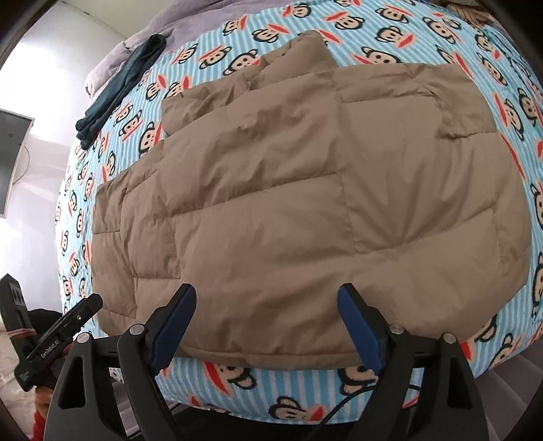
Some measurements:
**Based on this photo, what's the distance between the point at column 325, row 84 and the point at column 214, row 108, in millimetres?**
Close to 141 millimetres.

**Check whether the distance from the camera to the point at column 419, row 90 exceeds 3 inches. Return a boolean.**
True

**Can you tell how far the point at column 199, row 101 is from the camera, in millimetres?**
223 millimetres.

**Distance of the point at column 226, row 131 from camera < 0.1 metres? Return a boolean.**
False

